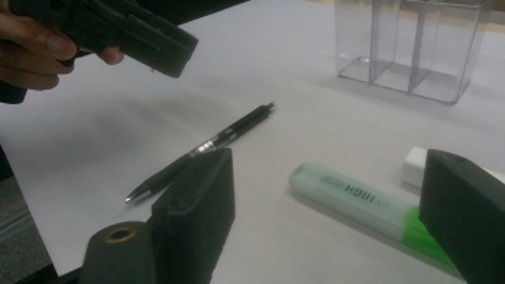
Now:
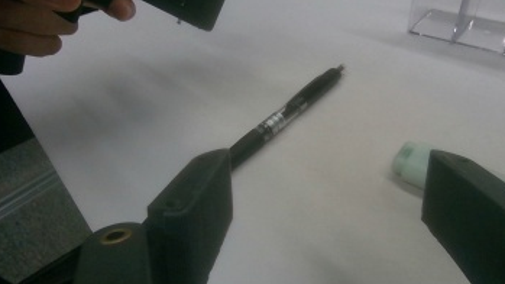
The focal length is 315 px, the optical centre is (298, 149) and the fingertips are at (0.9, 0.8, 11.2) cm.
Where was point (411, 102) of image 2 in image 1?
[323, 132]
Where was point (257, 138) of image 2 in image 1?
[187, 161]
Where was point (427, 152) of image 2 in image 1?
[314, 170]
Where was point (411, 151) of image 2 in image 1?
[302, 169]
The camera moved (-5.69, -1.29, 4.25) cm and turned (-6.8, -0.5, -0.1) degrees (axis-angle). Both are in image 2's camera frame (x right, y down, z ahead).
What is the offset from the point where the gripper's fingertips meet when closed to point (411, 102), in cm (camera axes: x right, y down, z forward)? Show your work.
In image 1: (323, 132)
Lens distortion: small
With the camera's turn undone = (323, 132) rotated by (6.8, 0.5, 0.1) degrees = (326, 94)
Disparity in x = 326 − 411 = -85 px
Pixels from centre = 326 − 298 = 28 px
Depth = (focal length × move right − pixels from centre × move ahead) / disparity = (315 × (-5.69) − 28 × 4.25) / (-85) = (-1792.35 − 119) / (-85) = -1911.35 / (-85) = 22.5 cm
Right of the camera = (x − centre x) × depth / focal length = (411 − 298) × 22.5 / 315 = 8.1 cm
Down from the camera = (y − centre y) × depth / focal length = (102 − 149) × 22.5 / 315 = -3.4 cm
Offset = (right, down, depth) − fingertips = (8.1, -3.4, 22.5) − (0.9, 0.8, 11.2) = (7.2, -4.2, 11.3) cm
Between the fingers? no
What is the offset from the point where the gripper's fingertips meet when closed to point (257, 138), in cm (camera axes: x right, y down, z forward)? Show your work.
In image 1: (187, 161)
Lens distortion: small
With the camera's turn undone = (187, 161) rotated by (6.8, 0.5, 0.1) degrees = (190, 123)
Disparity in x = 190 − 257 = -67 px
Pixels from centre = 190 − 298 = -108 px
Depth = (focal length × move right − pixels from centre × move ahead) / disparity = (315 × (-5.69) − (-108) × 4.25) / (-67) = (-1792.35 − (-459)) / (-67) = -1333.35 / (-67) = 19.9 cm
Right of the camera = (x − centre x) × depth / focal length = (257 − 298) × 19.9 / 315 = -2.6 cm
Down from the camera = (y − centre y) × depth / focal length = (138 − 149) × 19.9 / 315 = -0.7 cm
Offset = (right, down, depth) − fingertips = (-2.6, -0.7, 19.9) − (0.9, 0.8, 11.2) = (-3.5, -1.5, 8.7) cm
Between the fingers? no
